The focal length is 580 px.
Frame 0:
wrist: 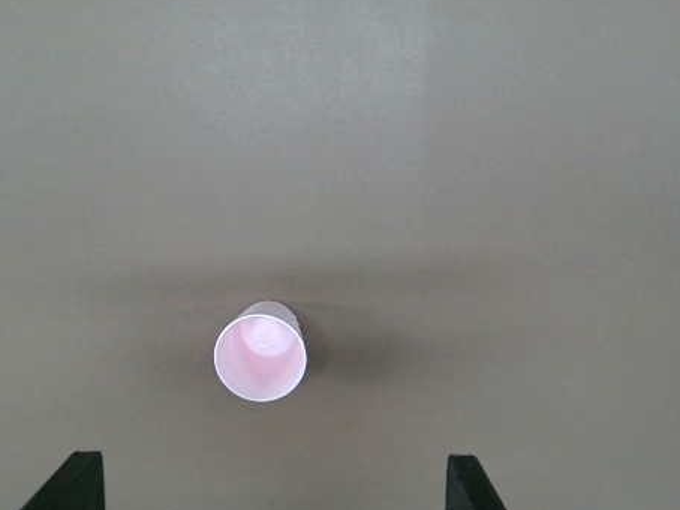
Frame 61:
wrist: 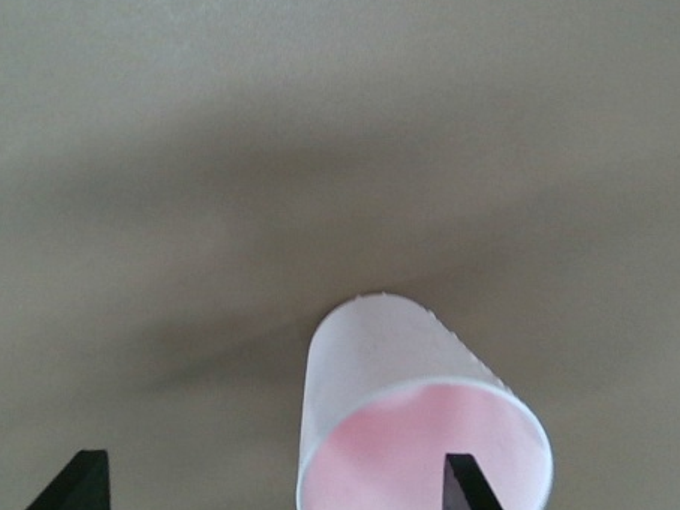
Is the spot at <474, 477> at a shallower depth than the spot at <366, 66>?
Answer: Yes
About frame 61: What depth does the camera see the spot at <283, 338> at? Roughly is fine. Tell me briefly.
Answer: Roughly 236 millimetres.
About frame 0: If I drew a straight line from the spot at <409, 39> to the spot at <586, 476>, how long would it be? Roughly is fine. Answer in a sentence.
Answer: I get 463 millimetres.
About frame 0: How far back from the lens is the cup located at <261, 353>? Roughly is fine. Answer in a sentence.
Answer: The cup located at <261, 353> sits about 553 millimetres away.
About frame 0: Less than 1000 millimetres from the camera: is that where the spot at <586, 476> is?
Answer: Yes
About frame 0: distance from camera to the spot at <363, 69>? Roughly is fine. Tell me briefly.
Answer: About 518 millimetres from the camera.
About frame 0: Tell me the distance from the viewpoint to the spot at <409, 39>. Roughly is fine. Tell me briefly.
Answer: Around 515 millimetres.
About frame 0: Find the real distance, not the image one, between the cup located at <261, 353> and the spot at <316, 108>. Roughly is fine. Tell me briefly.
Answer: Roughly 234 millimetres.
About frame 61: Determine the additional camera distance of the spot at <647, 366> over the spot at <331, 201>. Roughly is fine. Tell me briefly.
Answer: Estimated 47 millimetres.
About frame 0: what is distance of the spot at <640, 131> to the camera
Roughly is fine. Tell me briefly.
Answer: 539 millimetres.
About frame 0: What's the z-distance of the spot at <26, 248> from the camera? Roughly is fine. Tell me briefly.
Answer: 533 millimetres.
